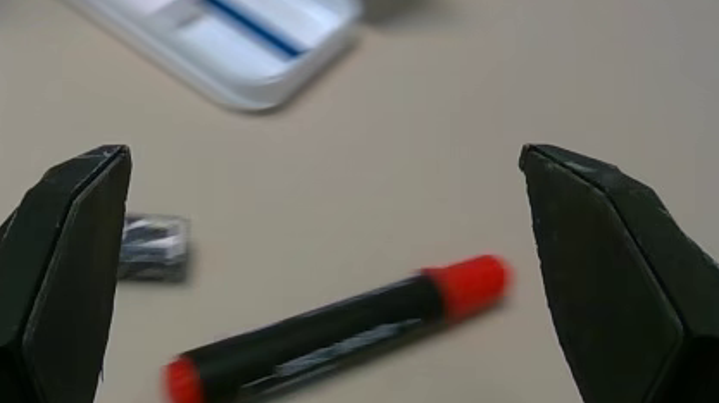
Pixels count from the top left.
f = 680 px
Grasp planning: width of the marker?
Answer:
1.6 centimetres
What depth would a depth sensor at the camera report for the marker?
[A] 38.1 centimetres
[B] 19.2 centimetres
Answer:
[B]
